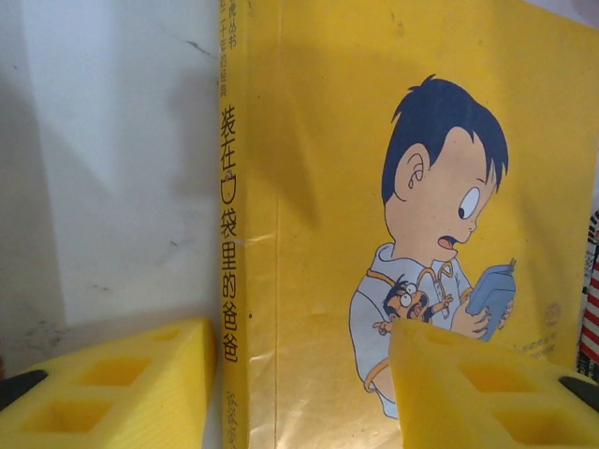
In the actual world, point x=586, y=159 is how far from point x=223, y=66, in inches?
Best guess: 5.6 in.

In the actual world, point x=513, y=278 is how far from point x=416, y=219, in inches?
Best guess: 2.1 in.

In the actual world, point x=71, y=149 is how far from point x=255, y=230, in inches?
Best guess: 1.6 in.

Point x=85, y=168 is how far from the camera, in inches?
It's roughly 2.9 in from the lens.

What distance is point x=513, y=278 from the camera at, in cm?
It's about 12.9 cm away.

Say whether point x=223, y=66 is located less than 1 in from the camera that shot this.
nope

